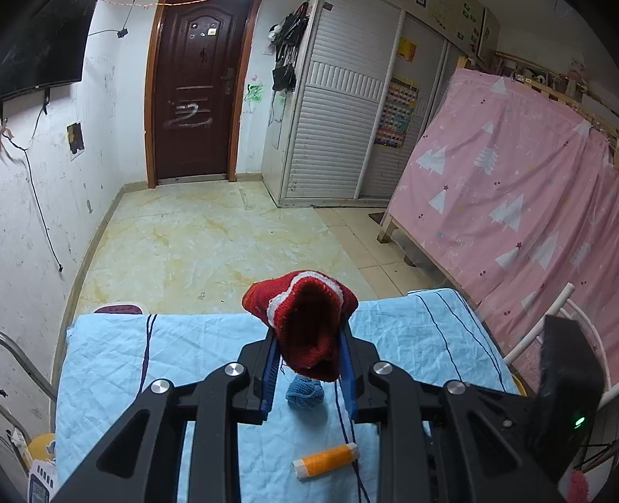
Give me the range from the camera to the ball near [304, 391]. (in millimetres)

around 183 millimetres

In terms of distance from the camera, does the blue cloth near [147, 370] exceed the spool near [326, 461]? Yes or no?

yes

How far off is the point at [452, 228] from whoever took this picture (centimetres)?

around 130.1 centimetres

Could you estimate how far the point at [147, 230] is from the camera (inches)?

around 58.7 inches

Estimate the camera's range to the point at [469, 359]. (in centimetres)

around 26.4 centimetres

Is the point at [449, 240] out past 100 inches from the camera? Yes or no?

no

